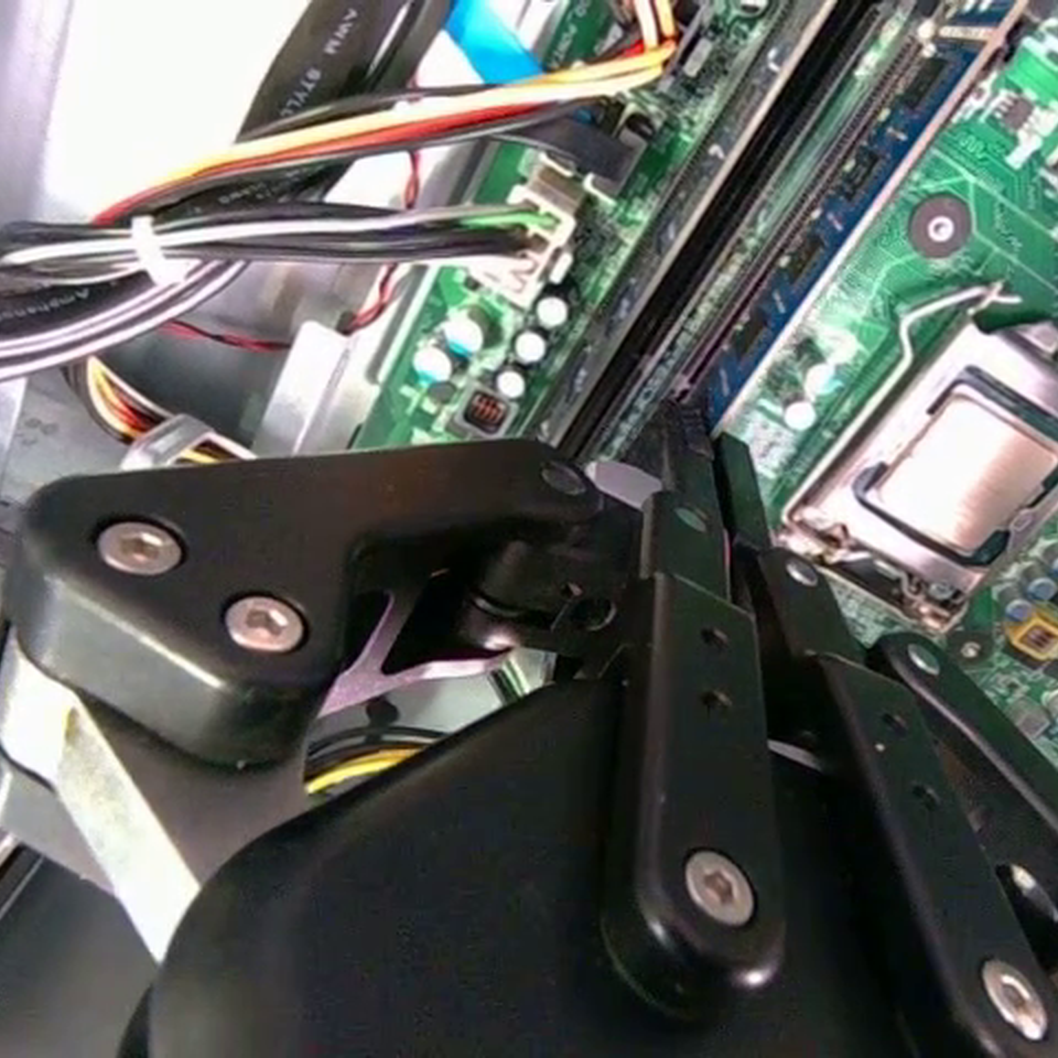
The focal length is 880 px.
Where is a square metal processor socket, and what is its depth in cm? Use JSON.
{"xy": [975, 463], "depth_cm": 18.7}
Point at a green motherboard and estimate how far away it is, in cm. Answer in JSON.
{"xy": [1019, 380], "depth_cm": 17.8}
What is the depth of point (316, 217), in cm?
12.5
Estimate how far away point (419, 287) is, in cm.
18.8
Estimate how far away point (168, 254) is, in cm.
12.3
